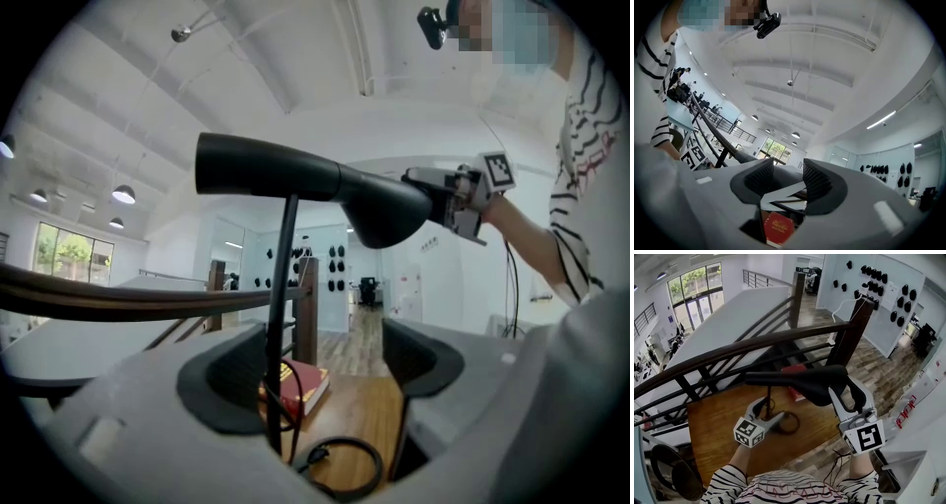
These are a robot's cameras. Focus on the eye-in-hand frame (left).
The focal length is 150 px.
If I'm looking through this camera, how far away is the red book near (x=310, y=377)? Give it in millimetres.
~385 millimetres.
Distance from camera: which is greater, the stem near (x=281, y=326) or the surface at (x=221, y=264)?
The surface at (x=221, y=264).
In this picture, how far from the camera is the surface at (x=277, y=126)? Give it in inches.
~78.5 inches.
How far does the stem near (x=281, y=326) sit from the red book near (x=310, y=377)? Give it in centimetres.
~44.2 centimetres.
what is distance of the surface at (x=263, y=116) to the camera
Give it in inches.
~80.9 inches.
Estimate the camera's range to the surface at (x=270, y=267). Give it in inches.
~151.5 inches.
